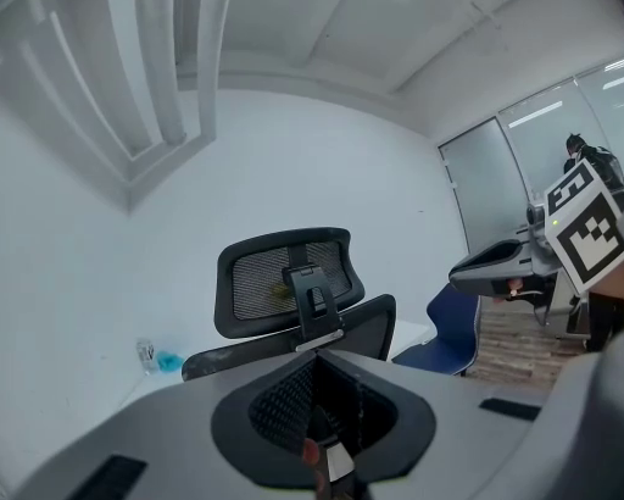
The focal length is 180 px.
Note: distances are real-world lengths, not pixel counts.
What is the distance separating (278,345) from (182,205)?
905 mm

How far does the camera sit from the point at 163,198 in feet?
2.565

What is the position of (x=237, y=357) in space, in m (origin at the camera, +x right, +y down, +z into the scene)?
(-0.124, 0.179, 0.265)

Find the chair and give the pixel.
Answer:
(291, 288)

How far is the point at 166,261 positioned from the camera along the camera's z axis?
0.753 meters

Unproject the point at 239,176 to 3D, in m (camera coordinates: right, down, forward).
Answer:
(-0.417, -0.428, 0.981)

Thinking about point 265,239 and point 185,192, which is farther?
point 185,192

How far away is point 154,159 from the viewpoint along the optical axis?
2.530 feet

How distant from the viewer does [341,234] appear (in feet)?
1.215

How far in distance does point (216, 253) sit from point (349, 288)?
2.444 ft

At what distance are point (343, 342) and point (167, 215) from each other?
978 mm

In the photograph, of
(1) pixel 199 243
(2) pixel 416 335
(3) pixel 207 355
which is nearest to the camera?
(3) pixel 207 355

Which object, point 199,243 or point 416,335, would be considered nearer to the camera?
point 416,335

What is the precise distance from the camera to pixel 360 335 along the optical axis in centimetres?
37.8

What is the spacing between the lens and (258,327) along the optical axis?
30.9cm

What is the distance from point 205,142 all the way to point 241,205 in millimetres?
468

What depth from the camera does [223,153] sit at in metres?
0.954

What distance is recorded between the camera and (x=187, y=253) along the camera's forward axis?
31.71 inches
